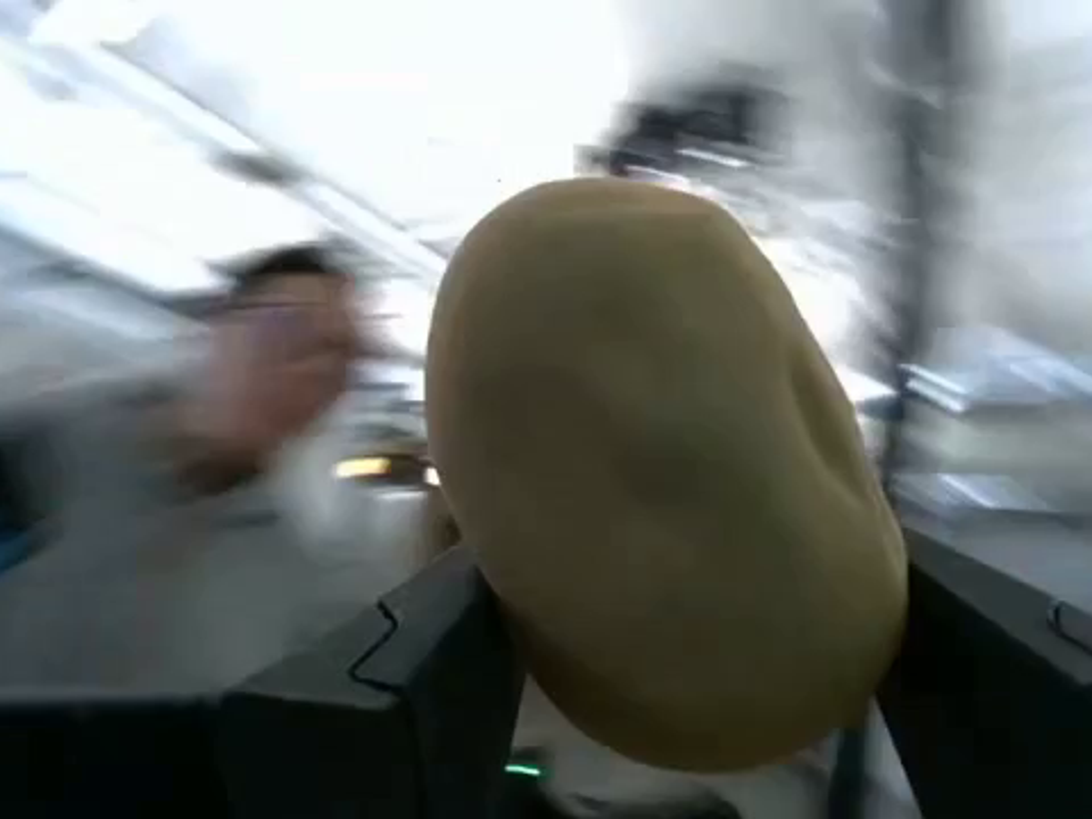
the olive-brown oval fruit length estimate	0.067 meters
distance from camera to the olive-brown oval fruit	0.076 meters
the olive-brown oval fruit_width	0.045 meters
